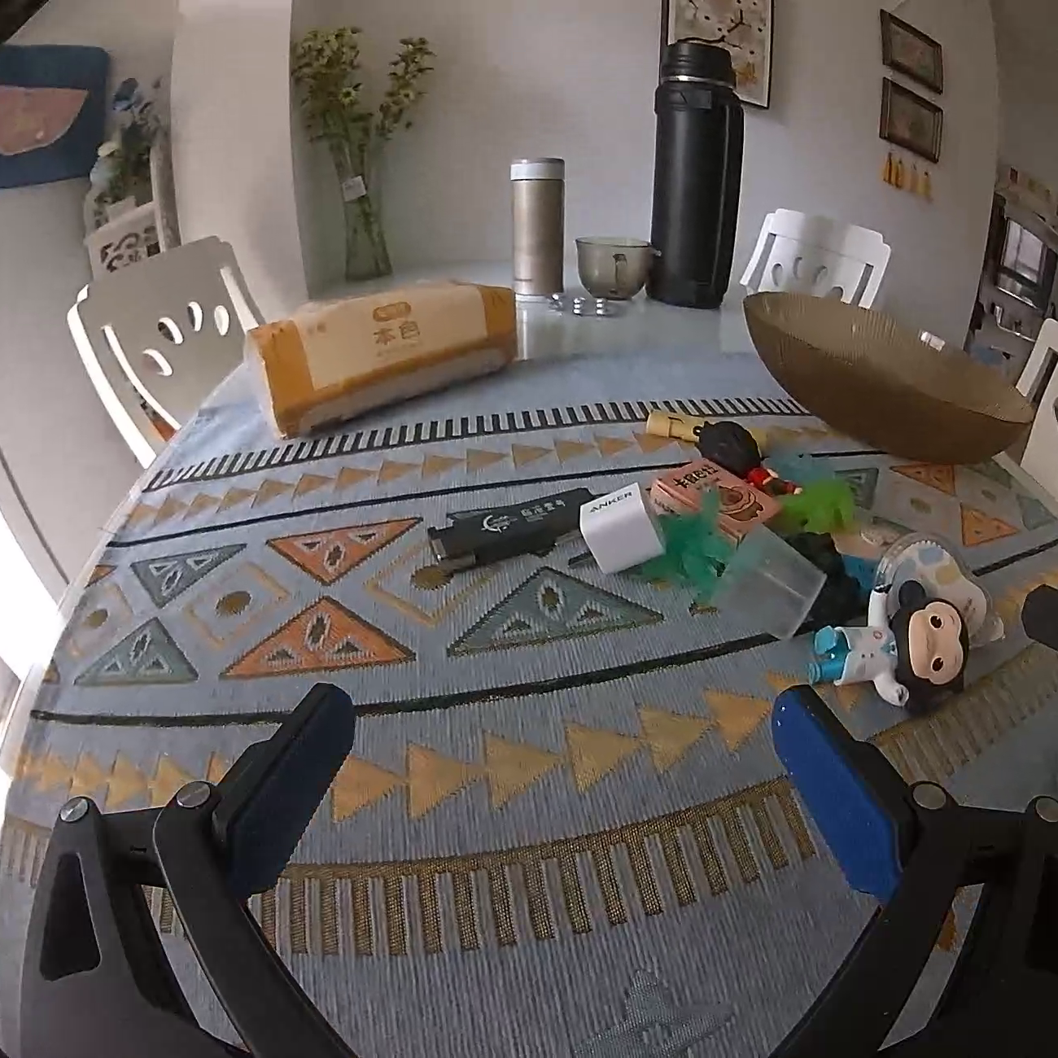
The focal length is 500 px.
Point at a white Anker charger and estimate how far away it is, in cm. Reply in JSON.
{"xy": [615, 525], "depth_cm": 20.1}
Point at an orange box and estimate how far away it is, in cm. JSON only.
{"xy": [714, 497], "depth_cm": 23.2}
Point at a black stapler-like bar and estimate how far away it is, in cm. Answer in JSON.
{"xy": [509, 530], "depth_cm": 22.4}
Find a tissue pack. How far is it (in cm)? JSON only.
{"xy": [386, 353], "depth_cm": 31.8}
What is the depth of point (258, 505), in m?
0.26
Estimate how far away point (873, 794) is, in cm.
6.4
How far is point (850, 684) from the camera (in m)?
0.17
